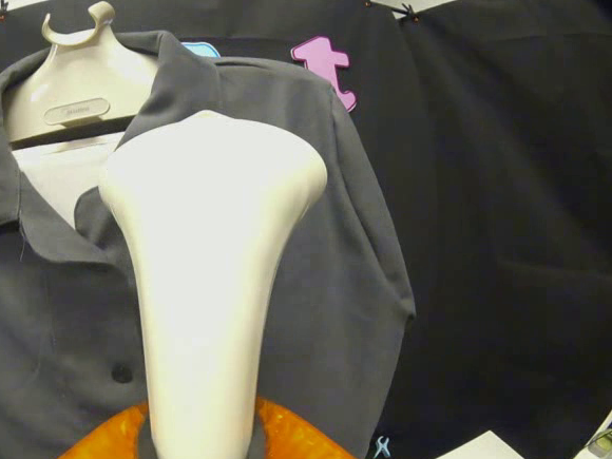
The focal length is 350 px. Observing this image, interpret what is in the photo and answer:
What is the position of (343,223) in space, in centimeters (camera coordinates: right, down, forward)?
(2.8, -0.6, 25.9)

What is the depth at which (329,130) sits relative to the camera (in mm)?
254

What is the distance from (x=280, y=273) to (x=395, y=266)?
92mm

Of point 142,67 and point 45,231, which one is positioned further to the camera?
point 142,67

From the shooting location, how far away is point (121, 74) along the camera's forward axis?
8.52 inches

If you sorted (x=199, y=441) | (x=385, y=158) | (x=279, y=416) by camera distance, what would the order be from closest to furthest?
1. (x=199, y=441)
2. (x=279, y=416)
3. (x=385, y=158)

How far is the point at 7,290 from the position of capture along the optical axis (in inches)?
6.91

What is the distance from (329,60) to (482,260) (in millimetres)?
837

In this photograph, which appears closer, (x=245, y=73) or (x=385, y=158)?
(x=245, y=73)

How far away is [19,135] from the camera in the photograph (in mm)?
185

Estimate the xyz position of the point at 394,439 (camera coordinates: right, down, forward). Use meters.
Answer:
(0.479, 1.017, 1.239)

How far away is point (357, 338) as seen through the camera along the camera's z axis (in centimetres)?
26.1

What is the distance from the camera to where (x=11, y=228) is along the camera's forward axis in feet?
0.573

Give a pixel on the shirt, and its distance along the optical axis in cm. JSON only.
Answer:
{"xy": [13, 307], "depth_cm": 17.7}

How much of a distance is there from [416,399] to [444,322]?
39.5cm

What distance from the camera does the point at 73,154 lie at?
200mm

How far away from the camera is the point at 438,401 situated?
1.139 metres

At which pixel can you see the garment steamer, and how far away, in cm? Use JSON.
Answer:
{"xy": [208, 286], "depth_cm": 9.3}

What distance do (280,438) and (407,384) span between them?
4.390 feet

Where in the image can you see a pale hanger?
[81,91]
